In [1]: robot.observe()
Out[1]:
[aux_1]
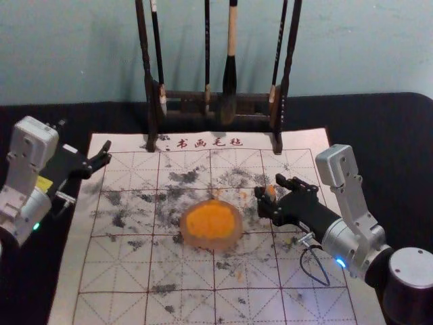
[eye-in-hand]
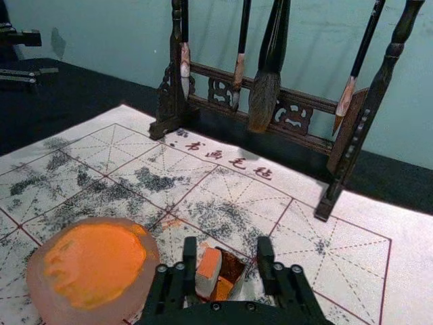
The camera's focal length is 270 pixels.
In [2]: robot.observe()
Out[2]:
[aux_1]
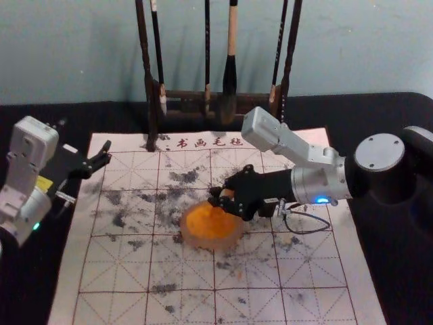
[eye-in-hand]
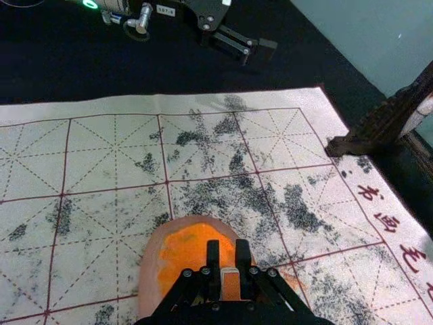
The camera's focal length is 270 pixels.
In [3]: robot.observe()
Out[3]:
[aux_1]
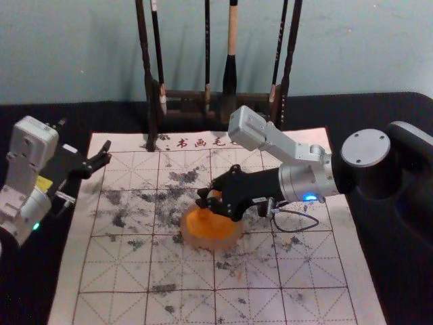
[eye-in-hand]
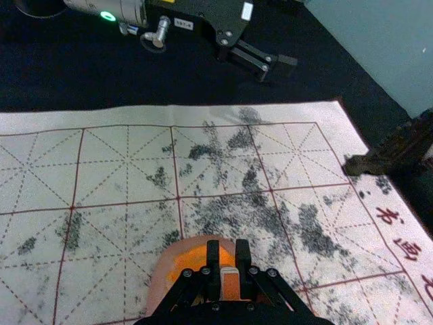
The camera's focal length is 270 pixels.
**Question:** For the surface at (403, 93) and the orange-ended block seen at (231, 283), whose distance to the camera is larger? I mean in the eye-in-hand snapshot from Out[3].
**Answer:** The surface at (403, 93)

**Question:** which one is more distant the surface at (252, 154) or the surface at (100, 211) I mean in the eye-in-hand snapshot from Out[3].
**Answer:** The surface at (252, 154)

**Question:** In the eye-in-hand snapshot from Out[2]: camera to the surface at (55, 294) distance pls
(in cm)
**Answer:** 19.8 cm

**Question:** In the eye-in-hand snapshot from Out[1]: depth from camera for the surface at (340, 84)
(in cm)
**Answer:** 37.3 cm

